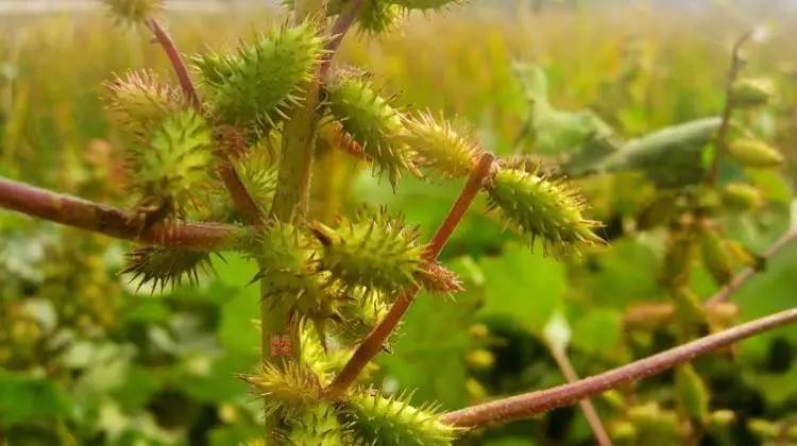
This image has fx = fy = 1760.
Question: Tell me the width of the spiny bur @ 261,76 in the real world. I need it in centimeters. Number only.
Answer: 1.7

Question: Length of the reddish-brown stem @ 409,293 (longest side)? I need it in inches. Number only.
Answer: 2.3

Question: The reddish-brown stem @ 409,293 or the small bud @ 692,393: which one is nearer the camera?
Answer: reddish-brown stem

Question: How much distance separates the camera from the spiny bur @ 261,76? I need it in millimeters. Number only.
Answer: 354

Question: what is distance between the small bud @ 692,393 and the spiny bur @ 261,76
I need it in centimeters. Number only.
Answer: 25.6

